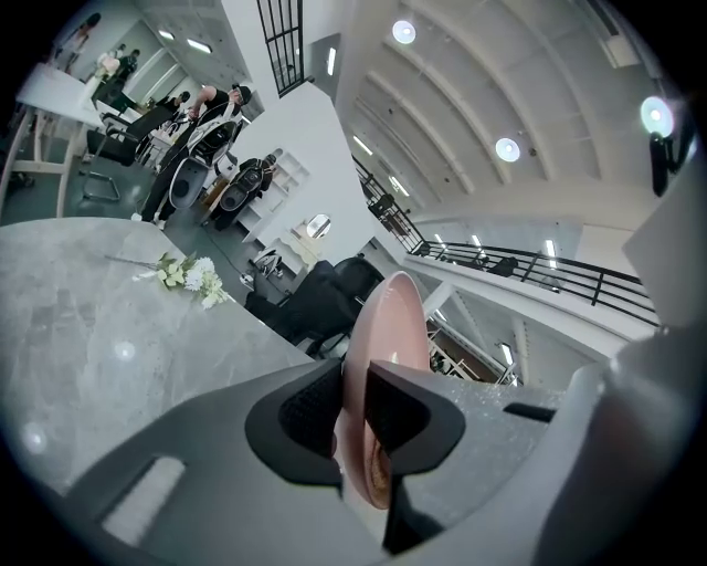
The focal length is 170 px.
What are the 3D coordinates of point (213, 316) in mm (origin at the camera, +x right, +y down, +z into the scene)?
(-388, 109, 387)

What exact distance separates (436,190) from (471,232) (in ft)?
6.763

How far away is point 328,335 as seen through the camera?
3.071ft

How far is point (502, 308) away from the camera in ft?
7.416

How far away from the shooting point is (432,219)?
5.516 m

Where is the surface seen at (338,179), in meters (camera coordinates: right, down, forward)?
(-0.253, -2.046, 3.148)

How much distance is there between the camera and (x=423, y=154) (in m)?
4.496

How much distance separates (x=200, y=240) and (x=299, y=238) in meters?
1.815

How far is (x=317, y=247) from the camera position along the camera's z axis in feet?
11.321

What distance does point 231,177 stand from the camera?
2520 millimetres

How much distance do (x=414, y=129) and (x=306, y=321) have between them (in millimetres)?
6073

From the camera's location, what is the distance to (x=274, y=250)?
8.514 feet

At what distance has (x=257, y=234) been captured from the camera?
3.048 m

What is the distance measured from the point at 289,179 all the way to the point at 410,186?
472.9 cm

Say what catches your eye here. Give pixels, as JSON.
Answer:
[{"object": "plate", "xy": [392, 321]}]

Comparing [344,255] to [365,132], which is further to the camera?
[365,132]

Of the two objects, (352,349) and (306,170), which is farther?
(306,170)

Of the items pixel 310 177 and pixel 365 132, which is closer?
pixel 310 177
